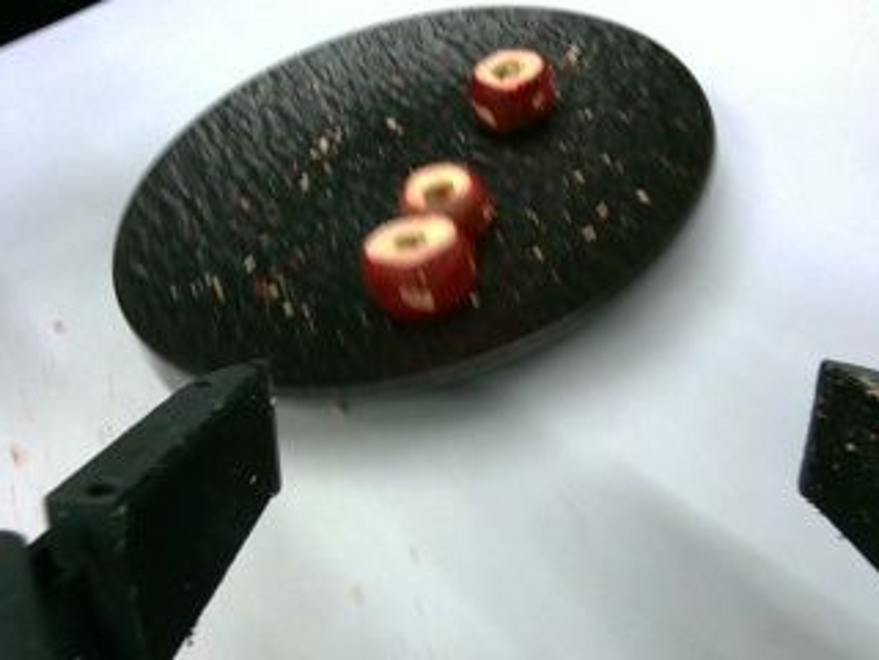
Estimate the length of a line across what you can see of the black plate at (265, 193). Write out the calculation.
Physical size ≈ 19.7 cm
Edges: (120, 294), (710, 112)
Size in pixels = √((710 - 120)² + (294 - 112)²) = 617 px
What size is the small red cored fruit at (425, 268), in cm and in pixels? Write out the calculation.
Physical size ≈ 3.0 cm
Edges: (363, 268), (473, 268)
Size in pixels = 473 - 363 = 110 px
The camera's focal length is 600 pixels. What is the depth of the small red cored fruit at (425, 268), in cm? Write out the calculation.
Distance from the camera = focal length × physical size / size in pixels = 600 × 3.0 / 110 = 16.4 cm
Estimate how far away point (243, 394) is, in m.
0.080
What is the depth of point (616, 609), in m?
0.127
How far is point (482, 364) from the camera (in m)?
0.148
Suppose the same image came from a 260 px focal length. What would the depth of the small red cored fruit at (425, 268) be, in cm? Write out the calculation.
Distance from the camera = focal length × physical size / size in pixels = 260 × 3.0 / 110 = 7.1 cm
